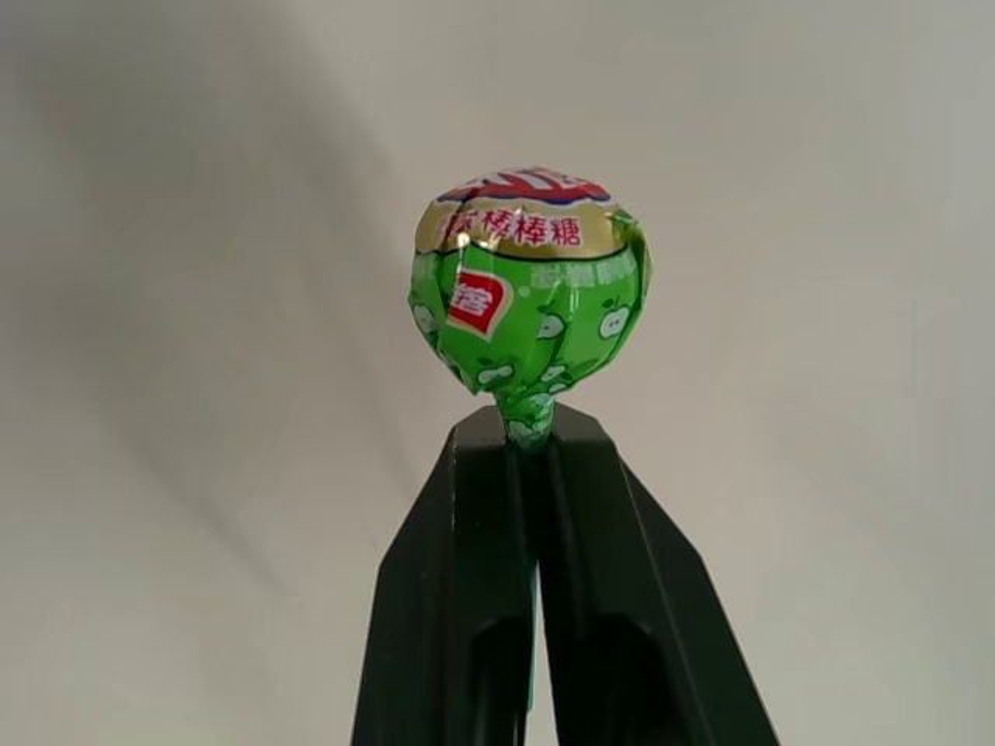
(1) In the real world, how wide is the green lollipop at column 529, row 296? Roughly is fine.
Solution: Approximately 3 cm.
(2) Depth reading at the green lollipop at column 529, row 296? Roughly is fine.
Solution: Approximately 7 cm.
